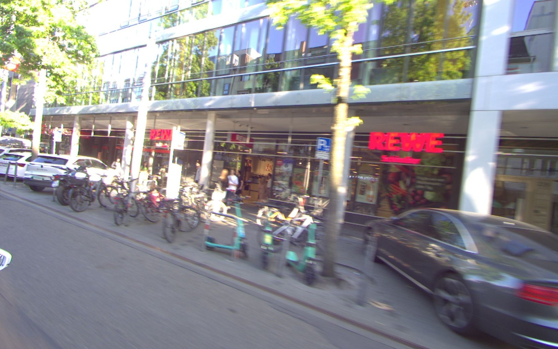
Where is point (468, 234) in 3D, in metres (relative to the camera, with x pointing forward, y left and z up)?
(3.94, -2.60, -0.70)

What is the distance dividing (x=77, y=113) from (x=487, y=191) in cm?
2196

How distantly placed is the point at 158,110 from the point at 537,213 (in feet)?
51.4

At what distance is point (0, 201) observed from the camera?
8.77 meters

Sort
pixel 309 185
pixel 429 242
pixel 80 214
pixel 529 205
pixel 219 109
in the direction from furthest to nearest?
1. pixel 309 185
2. pixel 219 109
3. pixel 529 205
4. pixel 80 214
5. pixel 429 242

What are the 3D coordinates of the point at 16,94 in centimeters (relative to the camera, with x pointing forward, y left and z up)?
(2473, 2277, 730)

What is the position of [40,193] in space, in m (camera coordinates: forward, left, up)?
(11.45, 9.57, -0.43)

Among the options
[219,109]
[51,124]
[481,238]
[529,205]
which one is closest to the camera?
[481,238]

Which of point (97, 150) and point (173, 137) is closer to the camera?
point (173, 137)

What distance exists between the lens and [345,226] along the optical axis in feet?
38.2

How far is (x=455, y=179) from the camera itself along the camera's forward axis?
10.5 meters

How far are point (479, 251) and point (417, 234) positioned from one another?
1304mm

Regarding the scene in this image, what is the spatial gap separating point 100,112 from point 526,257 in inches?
779

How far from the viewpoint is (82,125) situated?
74.5 ft

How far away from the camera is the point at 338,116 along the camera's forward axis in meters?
5.33

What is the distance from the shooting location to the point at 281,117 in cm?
1156

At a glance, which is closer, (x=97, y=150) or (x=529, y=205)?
(x=529, y=205)

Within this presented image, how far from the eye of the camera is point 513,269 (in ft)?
10.3

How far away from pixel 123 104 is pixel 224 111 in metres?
7.43

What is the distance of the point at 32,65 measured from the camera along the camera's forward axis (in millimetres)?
13131

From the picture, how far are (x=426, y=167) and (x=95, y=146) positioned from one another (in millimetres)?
27267

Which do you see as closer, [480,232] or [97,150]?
[480,232]

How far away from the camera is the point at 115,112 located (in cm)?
1616
